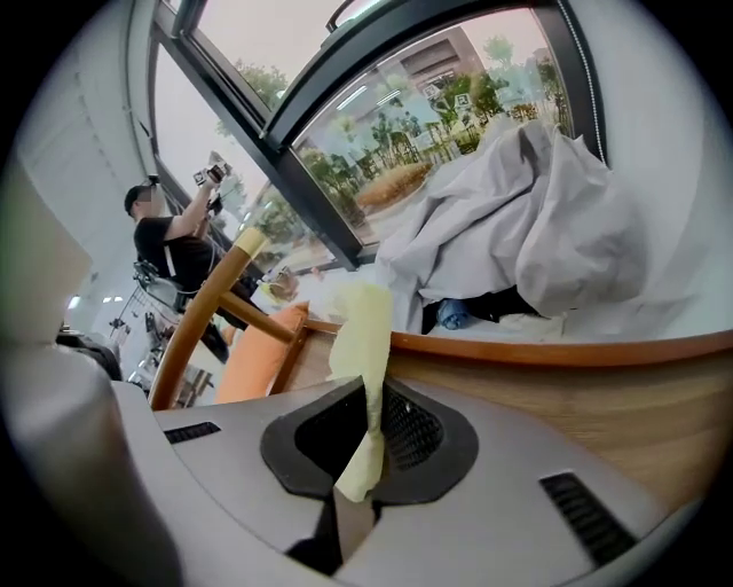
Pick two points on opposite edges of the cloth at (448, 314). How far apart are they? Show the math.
Real size: about 7.0 cm
Opposite edges: (438, 314), (469, 314)
Size in the image = 469 - 438 = 31 px
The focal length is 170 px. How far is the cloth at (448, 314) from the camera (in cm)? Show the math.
Depth = focal length * real size / size in the image = 170 * 7.0 / 31 = 38.4 cm
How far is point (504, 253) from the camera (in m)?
0.23
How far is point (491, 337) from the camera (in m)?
0.32
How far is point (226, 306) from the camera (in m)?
0.16
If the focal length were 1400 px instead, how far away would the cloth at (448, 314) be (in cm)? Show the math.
Depth = focal length * real size / size in the image = 1400 * 7.0 / 31 = 316.1 cm
